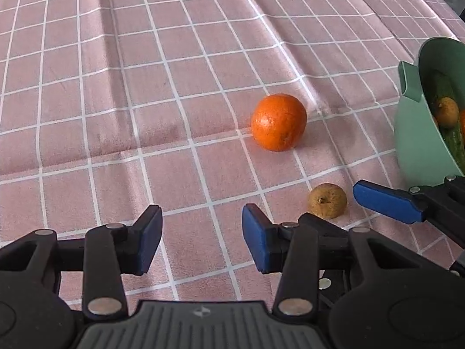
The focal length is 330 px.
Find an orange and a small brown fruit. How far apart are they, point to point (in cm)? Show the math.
Orange: at (279, 123), depth ≈ 21.9 cm
Small brown fruit: at (327, 201), depth ≈ 20.6 cm
Gap across the image ≈ 6.2 cm
Depth gap = 21.9 − 20.6 = 1.3 cm
Distance = √(gap across the image² + depth gap²) = √(6.2² + 1.3²) = 6.3 cm
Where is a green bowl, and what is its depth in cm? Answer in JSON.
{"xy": [413, 131], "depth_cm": 20.2}
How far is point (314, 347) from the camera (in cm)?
4.7
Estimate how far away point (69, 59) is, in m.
0.281
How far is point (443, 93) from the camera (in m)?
0.241
